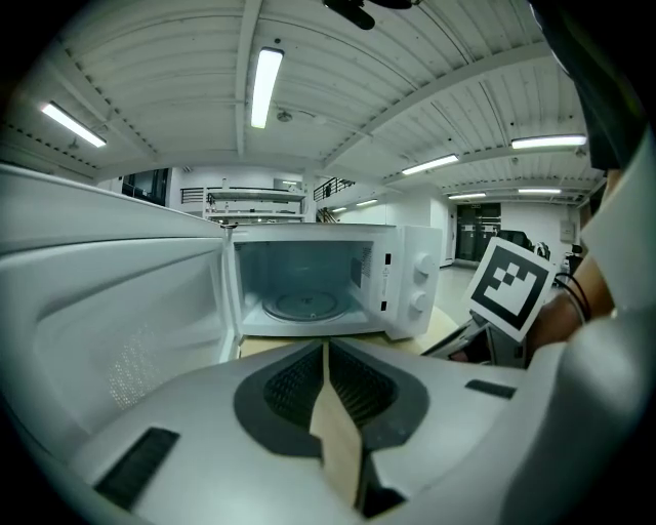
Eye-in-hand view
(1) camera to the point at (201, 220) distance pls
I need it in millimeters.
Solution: 171
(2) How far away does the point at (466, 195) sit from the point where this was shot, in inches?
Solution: 152.5
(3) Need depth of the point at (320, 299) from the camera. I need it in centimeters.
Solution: 45.3
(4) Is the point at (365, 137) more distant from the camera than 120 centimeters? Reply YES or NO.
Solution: YES
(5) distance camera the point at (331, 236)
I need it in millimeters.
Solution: 292
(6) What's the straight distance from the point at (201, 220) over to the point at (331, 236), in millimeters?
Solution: 215
